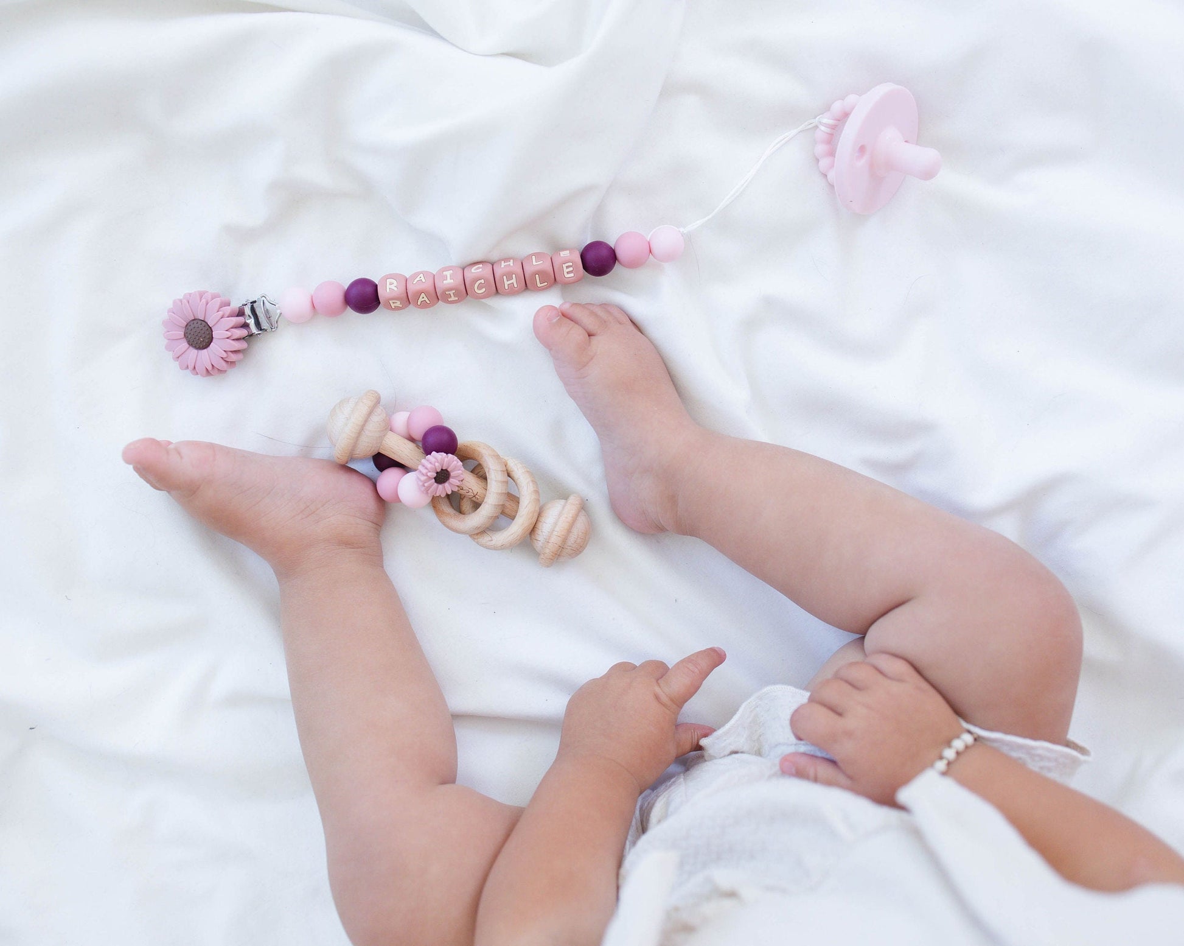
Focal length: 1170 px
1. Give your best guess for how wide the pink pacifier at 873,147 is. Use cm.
About 5.0 centimetres
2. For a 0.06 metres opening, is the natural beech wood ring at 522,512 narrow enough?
Yes
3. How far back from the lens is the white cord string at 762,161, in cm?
About 48.1 centimetres
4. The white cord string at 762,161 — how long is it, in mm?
About 75 millimetres
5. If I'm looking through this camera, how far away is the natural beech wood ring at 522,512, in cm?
About 46.8 centimetres
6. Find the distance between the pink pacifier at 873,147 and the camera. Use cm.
About 46.2 centimetres
